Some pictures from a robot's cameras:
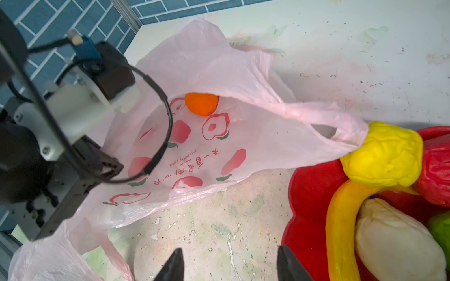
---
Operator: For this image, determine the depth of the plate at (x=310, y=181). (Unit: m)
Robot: ~0.244 metres
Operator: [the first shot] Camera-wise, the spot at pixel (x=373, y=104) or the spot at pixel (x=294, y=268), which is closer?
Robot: the spot at pixel (x=294, y=268)
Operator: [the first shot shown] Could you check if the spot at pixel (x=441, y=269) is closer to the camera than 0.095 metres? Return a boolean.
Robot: false
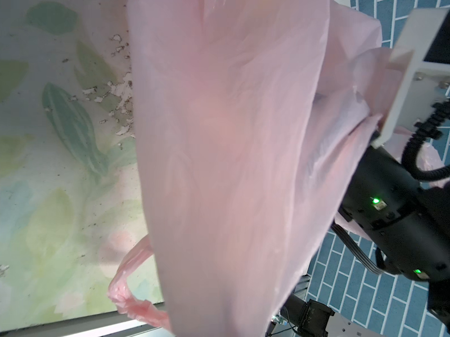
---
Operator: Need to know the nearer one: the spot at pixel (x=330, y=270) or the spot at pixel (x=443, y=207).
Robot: the spot at pixel (x=443, y=207)
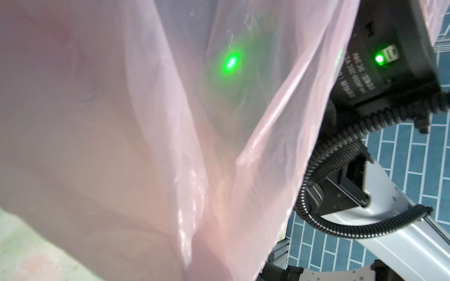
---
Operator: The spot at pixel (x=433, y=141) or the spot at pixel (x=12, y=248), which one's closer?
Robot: the spot at pixel (x=12, y=248)
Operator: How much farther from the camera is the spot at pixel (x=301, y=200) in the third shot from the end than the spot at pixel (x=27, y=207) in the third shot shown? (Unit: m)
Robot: 0.088 metres
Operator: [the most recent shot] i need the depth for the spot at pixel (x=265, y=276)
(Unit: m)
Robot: ~0.507 metres
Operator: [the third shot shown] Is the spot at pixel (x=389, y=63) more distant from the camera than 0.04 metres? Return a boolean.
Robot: true
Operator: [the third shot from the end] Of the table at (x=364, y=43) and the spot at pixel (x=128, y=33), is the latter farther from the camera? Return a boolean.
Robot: true
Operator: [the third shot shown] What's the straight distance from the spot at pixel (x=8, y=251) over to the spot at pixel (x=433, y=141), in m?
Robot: ~0.996 metres
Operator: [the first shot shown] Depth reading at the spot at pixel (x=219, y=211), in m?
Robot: ~0.308 metres
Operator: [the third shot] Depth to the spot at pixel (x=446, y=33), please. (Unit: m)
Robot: ~0.705 metres
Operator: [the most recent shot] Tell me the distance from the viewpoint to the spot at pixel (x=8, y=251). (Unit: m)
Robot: ~0.142 metres
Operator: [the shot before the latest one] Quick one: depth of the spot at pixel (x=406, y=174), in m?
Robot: ~0.135 metres
